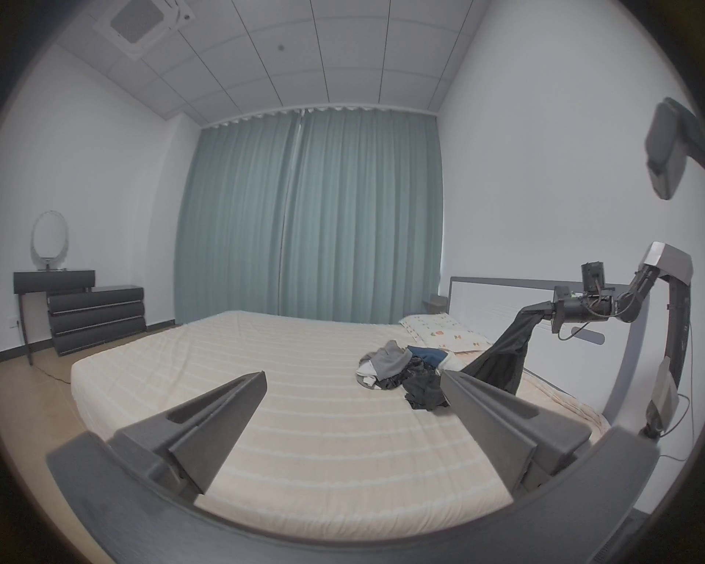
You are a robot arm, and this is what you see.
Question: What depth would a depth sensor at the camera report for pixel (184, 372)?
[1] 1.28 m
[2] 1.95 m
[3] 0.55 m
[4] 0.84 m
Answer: [3] 0.55 m

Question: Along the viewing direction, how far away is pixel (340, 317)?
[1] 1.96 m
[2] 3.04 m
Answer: [1] 1.96 m

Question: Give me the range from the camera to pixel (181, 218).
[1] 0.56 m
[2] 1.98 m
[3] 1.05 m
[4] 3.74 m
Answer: [2] 1.98 m

